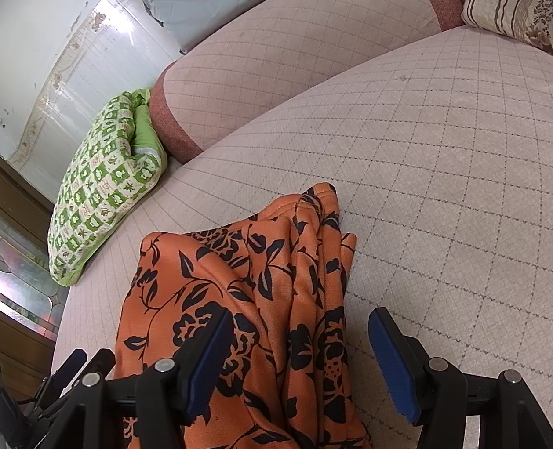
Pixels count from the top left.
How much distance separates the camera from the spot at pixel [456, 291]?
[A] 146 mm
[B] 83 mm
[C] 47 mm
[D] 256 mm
[A]
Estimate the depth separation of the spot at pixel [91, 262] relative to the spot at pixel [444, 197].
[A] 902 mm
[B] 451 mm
[B]
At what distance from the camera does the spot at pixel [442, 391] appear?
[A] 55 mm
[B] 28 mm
[A]
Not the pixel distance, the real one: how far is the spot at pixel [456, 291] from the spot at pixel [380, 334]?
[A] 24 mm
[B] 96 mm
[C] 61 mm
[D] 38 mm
[B]
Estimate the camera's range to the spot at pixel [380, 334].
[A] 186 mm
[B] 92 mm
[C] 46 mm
[B]
